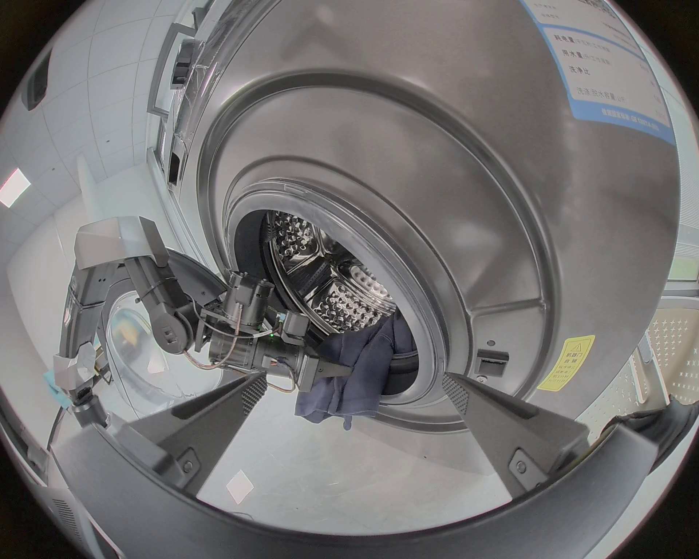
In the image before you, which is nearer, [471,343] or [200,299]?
[471,343]

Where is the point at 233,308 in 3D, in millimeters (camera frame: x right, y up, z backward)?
(-133, -34, -196)

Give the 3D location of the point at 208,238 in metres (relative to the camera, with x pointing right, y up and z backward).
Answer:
(-0.240, 0.070, -0.273)

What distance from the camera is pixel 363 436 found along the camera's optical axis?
1.467ft

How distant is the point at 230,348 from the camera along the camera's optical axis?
0.194m

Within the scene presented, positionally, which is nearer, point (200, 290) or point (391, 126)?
point (391, 126)

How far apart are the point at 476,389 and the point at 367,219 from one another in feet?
0.343

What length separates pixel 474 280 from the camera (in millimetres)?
87

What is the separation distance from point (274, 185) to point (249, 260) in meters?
0.191

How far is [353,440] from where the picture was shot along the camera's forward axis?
1.453 feet

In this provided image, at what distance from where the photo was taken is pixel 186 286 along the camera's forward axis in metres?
0.272

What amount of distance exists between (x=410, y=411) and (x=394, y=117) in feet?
0.961

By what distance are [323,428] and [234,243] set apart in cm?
59.5

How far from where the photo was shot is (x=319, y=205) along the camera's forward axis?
112mm

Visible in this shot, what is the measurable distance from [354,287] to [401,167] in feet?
1.681

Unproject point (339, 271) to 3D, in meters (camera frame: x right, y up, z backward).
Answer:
(-0.031, 0.023, -0.600)

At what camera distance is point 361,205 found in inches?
4.09

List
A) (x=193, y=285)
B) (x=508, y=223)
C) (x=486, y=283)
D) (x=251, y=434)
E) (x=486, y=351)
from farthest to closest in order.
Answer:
(x=251, y=434) > (x=193, y=285) > (x=486, y=351) > (x=486, y=283) > (x=508, y=223)

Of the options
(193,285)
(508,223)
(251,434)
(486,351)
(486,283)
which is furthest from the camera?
(251,434)

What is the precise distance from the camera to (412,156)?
0.232 ft

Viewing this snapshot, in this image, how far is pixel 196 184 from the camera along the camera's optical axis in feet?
0.628

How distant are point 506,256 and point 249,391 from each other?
13.6 centimetres

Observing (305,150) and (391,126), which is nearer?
(391,126)
